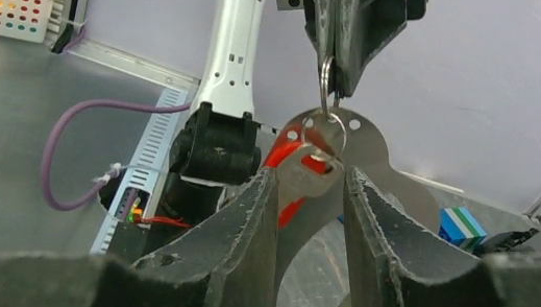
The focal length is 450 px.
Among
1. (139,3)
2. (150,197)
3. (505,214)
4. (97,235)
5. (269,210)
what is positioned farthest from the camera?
(505,214)

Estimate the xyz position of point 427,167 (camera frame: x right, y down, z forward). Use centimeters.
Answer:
(33.0, 2.9, 91.5)

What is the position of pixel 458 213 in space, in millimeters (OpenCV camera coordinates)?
(320, 102, 746)

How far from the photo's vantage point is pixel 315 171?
159 millimetres

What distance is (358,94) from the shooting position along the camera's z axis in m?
0.818

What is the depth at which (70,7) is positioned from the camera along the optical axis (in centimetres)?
71.1

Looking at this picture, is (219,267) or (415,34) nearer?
(219,267)

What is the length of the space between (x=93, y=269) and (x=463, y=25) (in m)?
0.806

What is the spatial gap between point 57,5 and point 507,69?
75.5 cm

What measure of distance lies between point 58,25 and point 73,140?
0.237 metres

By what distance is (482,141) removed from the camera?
87.3 centimetres

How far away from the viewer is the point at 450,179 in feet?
3.055

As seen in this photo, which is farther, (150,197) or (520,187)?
(520,187)

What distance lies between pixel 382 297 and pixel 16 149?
0.562 m

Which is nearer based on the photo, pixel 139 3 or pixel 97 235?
pixel 97 235

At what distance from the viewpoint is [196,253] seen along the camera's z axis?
3.22 inches

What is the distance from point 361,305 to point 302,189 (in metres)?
0.061

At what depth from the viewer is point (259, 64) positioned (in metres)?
0.780

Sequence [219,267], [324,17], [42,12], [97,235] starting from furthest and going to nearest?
[42,12] > [97,235] > [324,17] > [219,267]

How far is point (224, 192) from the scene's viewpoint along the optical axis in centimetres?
55.4

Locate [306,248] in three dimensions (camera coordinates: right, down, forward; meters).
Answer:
(0.050, 0.124, 0.602)

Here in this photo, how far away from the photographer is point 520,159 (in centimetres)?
89.6

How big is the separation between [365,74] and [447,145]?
242 millimetres
